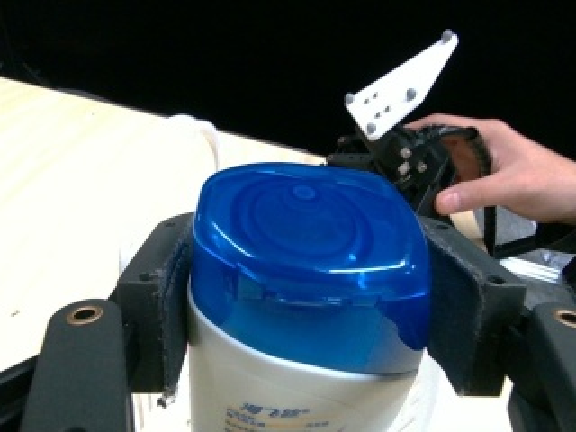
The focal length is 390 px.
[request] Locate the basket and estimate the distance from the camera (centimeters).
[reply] I can't see the basket here.
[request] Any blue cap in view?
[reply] Yes
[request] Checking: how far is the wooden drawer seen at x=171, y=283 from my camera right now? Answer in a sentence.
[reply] I can't tell, because I don't see any wooden drawer.
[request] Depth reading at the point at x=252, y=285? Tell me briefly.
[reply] Somewhere near 7.1cm.
